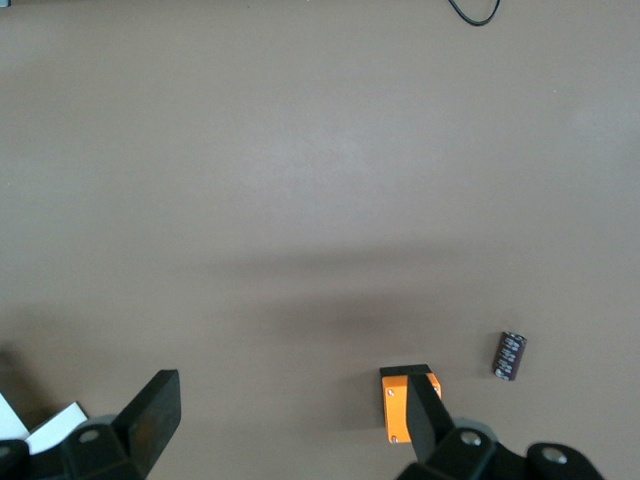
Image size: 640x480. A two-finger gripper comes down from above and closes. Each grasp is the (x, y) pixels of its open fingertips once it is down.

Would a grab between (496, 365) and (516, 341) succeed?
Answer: No

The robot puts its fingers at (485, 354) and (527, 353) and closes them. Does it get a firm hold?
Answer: Yes

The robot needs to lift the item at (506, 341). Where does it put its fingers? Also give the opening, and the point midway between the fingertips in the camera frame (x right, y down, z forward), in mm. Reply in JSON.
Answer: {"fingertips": [[495, 381], [520, 325]], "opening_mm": 89, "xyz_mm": [266, 162, 552]}

